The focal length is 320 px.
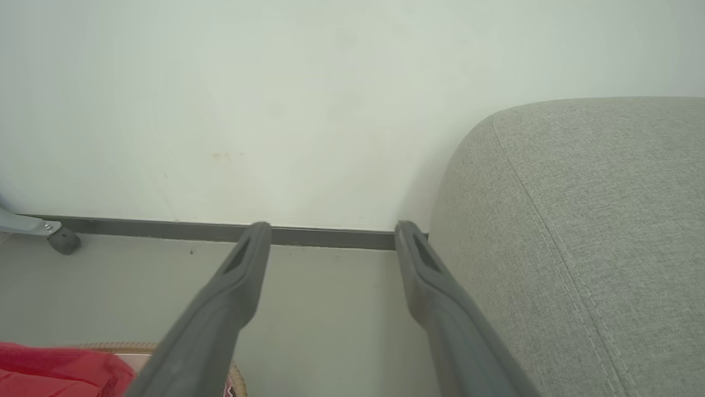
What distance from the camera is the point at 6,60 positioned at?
479 millimetres

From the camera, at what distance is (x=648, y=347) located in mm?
132

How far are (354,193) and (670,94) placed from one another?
1.399 feet

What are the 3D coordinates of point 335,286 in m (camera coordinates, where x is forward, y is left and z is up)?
(0.563, 0.031, -0.158)

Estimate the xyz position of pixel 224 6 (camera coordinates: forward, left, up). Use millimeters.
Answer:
(398, 156, 235)

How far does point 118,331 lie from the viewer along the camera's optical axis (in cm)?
51.2

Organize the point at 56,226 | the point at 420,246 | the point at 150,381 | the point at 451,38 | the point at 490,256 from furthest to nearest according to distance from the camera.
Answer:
the point at 56,226 → the point at 451,38 → the point at 490,256 → the point at 420,246 → the point at 150,381

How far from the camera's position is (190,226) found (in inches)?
25.85

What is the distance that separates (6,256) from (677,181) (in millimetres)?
1114

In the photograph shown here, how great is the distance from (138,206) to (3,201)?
1.238ft

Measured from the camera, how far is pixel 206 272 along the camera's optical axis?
603 millimetres

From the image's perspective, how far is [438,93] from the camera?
1.393ft

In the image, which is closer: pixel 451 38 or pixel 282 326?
pixel 451 38

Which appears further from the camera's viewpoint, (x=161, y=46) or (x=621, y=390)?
(x=161, y=46)

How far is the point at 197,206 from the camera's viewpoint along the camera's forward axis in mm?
622

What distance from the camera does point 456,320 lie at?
0.070 m

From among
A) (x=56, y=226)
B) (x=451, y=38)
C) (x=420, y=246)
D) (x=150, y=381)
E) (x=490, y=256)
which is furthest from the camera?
(x=56, y=226)

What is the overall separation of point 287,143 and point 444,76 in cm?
24.5

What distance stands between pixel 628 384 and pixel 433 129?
1.224 feet

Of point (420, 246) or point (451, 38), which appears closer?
point (420, 246)

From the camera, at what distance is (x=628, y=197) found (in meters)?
0.196

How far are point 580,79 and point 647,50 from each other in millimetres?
68

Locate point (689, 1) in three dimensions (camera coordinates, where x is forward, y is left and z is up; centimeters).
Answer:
(32.0, -34.3, 20.1)
